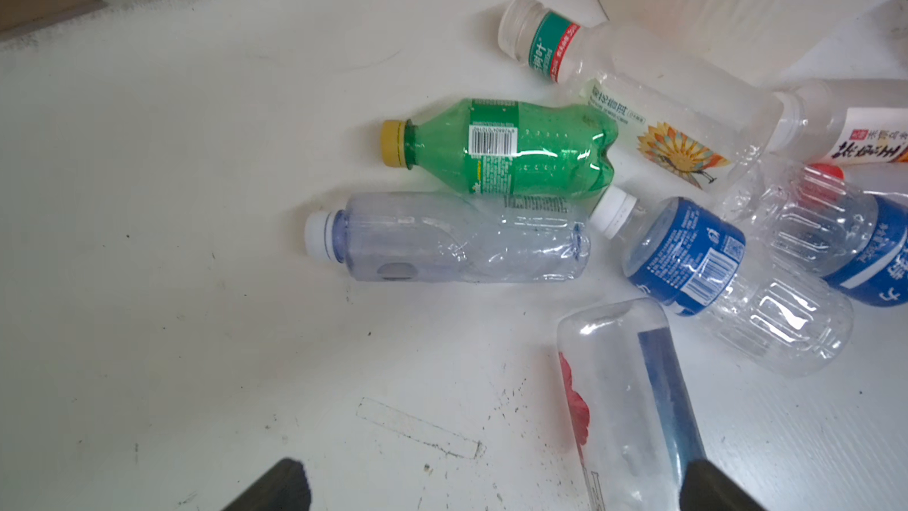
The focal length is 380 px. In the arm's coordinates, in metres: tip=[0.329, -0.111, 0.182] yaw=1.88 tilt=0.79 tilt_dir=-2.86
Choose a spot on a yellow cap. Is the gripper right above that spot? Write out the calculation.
Yellow cap: at (392, 138)
Going straight down, the gripper lands at: (483, 431)
Gap right in the image ≈ -0.064 m
Gap up in the image ≈ 0.176 m
Image right, in the arm's axes = (cos(yaw), sin(yaw)) = (cos(1.88), sin(1.88)) = (-0.304, 0.953)
Image up, in the arm's axes = (-sin(yaw), cos(yaw)) = (-0.953, -0.304)
Move = gap right × image right + gap up × image up = -0.064 × (-0.304, 0.953) + 0.176 × (-0.953, -0.304) = (-0.148, -0.114) m
New position = tip + move = (0.329, -0.111) + (-0.148, -0.114) = (0.181, -0.225) m
Length of the move = √((-0.148)² + (-0.114)²) = 0.187 m
Lined up (within 0.02 m)? 0.187 ≥ 0.02, so no
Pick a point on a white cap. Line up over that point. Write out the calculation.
White cap: at (617, 203)
Going straight down, the gripper lands at: (483, 431)
Gap right in the image ≈ 0.087 m
Gap up in the image ≈ 0.133 m
Image right, in the arm's axes = (cos(yaw), sin(yaw)) = (cos(1.88), sin(1.88)) = (-0.304, 0.953)
Image up, in the arm's axes = (-sin(yaw), cos(yaw)) = (-0.953, -0.304)
Move = gap right × image right + gap up × image up = 0.087 × (-0.304, 0.953) + 0.133 × (-0.953, -0.304) = (-0.153, 0.042) m
New position = tip + move = (0.329, -0.111) + (-0.153, 0.042) = (0.176, -0.069) m
Length of the move = √((-0.153)² + 0.042²) = 0.159 m
Lined up before moving (within 0.02 m)? 0.159 ≥ 0.02, so no
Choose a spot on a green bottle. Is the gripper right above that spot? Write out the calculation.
Green bottle: at (495, 145)
Going straight down, the gripper lands at: (483, 431)
Gap right in the image ≈ 0.006 m
Gap up in the image ≈ 0.162 m
Image right, in the arm's axes = (cos(yaw), sin(yaw)) = (cos(1.88), sin(1.88)) = (-0.304, 0.953)
Image up, in the arm's axes = (-sin(yaw), cos(yaw)) = (-0.953, -0.304)
Move = gap right × image right + gap up × image up = 0.006 × (-0.304, 0.953) + 0.162 × (-0.953, -0.304) = (-0.156, -0.044) m
New position = tip + move = (0.329, -0.111) + (-0.156, -0.044) = (0.173, -0.155) m
Length of the move = √((-0.156)² + (-0.044)²) = 0.162 m
Lined up (within 0.02 m)? 0.162 ≥ 0.02, so no
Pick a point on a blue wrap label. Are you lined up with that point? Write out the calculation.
Blue wrap label: at (899, 265)
Going straight down, the gripper lands at: (483, 431)
Gap right in the image ≈ 0.256 m
Gap up in the image ≈ 0.091 m
Image right, in the arm's axes = (cos(yaw), sin(yaw)) = (cos(1.88), sin(1.88)) = (-0.304, 0.953)
Image up, in the arm's axes = (-sin(yaw), cos(yaw)) = (-0.953, -0.304)
Move = gap right × image right + gap up × image up = 0.256 × (-0.304, 0.953) + 0.091 × (-0.953, -0.304) = (-0.165, 0.216) m
New position = tip + move = (0.329, -0.111) + (-0.165, 0.216) = (0.164, 0.105) m
Length of the move = √((-0.165)² + 0.216²) = 0.272 m
Lined up (within 0.02 m)? 0.272 ≥ 0.02, so no
